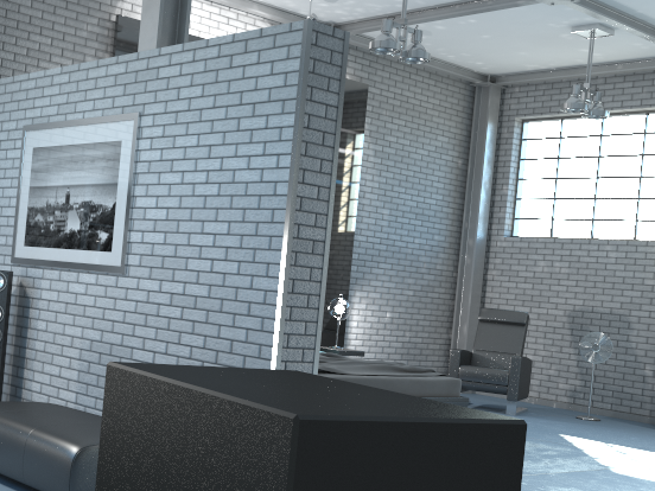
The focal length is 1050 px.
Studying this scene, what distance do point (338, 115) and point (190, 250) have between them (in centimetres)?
117

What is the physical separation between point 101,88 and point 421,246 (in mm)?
6873

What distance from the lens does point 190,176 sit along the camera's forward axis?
20.0 ft

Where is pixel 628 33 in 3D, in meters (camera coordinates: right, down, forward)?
(3.03, -2.14, 11.12)

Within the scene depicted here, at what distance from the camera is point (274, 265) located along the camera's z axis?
551 cm

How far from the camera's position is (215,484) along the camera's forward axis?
574 millimetres

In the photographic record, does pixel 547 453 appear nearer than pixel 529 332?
Yes

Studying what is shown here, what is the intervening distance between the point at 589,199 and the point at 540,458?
5444 millimetres

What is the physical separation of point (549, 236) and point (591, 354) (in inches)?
62.8

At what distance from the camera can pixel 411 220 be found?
12973 mm

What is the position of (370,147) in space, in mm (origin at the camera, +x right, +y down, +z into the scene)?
(494, -1135, 12430)

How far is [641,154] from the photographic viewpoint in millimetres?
12462

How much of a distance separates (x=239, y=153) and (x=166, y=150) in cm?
69

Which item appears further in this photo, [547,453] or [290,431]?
[547,453]

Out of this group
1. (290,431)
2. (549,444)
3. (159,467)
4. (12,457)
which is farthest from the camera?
(549,444)

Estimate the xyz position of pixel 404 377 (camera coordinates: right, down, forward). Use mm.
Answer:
(670, 1168, 9333)

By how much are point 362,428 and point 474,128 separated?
522 inches

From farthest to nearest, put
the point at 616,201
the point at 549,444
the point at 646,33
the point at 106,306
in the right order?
the point at 616,201 → the point at 646,33 → the point at 549,444 → the point at 106,306

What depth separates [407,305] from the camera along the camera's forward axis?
1299 centimetres

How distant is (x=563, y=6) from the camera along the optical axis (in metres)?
10.3

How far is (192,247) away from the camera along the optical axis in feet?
19.7

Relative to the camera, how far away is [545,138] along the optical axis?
1339cm

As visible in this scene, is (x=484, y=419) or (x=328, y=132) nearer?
(x=484, y=419)
